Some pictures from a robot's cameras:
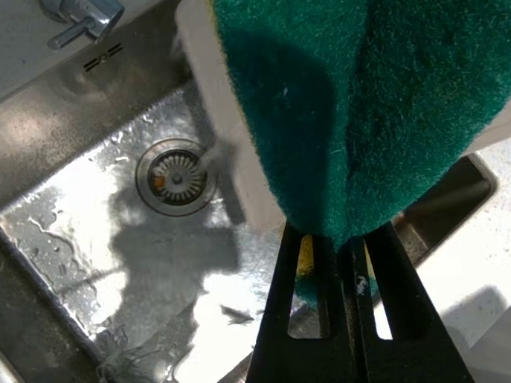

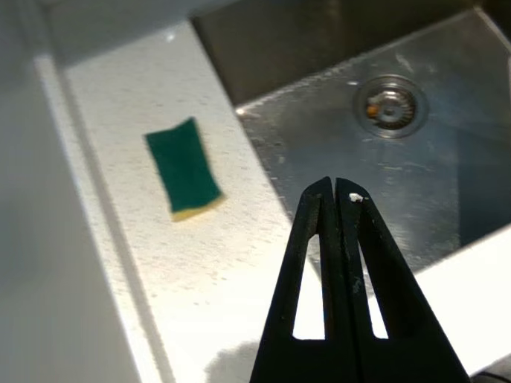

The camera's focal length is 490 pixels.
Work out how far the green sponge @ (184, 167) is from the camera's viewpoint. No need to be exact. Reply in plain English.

48 cm from the camera.

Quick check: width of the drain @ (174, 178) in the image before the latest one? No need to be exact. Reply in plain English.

Around 10 cm, I'd say.

